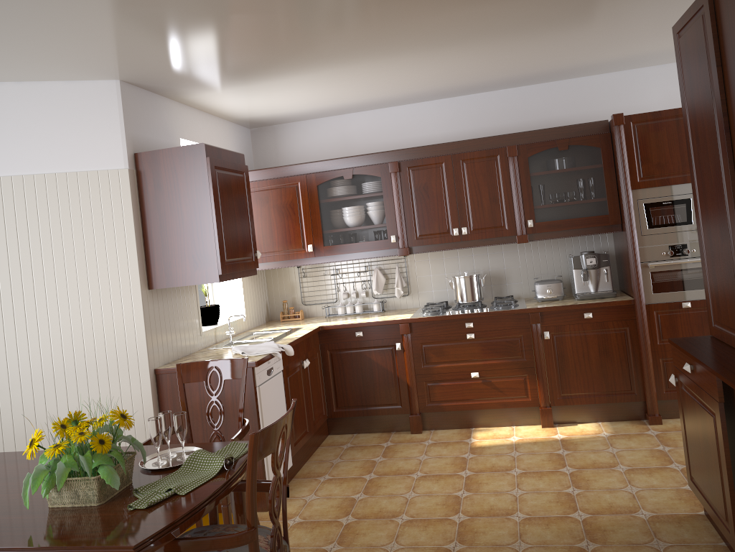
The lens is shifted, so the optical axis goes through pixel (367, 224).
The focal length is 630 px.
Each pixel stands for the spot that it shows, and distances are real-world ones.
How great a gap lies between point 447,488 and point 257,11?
264 cm

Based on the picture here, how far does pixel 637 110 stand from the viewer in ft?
15.6

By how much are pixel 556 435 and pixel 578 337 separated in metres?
0.66

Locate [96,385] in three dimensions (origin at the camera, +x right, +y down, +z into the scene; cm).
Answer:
(-146, 86, 341)

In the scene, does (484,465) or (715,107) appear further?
(484,465)

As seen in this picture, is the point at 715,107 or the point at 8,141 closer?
the point at 715,107

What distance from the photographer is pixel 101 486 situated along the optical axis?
175 cm

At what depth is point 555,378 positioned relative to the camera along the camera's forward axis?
4320mm

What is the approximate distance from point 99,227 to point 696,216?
3007mm

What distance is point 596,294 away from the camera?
14.3ft

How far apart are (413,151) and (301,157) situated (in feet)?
3.62

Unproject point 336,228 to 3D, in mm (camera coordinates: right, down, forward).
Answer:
(-229, 23, 4764)

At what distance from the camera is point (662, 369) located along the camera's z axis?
13.7 ft

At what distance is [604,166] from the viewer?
436 cm

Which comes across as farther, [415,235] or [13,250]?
[415,235]

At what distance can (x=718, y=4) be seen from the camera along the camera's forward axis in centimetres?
235

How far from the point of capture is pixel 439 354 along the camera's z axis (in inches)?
176

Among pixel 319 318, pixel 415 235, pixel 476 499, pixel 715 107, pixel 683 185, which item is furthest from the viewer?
pixel 319 318

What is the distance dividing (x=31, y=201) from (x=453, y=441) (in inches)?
116

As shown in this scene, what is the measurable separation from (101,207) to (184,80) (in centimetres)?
87

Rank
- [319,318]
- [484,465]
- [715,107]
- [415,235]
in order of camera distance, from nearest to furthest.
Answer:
[715,107] → [484,465] → [415,235] → [319,318]

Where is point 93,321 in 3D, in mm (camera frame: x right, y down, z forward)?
(-1480, 521, 3428)

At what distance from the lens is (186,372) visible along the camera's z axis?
2851mm
